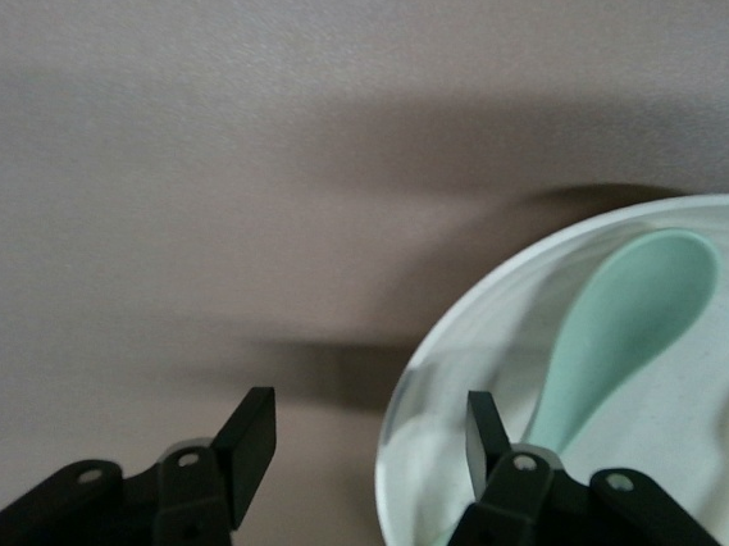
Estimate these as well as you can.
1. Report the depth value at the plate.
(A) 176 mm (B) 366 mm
A
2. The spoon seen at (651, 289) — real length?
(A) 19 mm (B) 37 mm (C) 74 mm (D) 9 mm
C
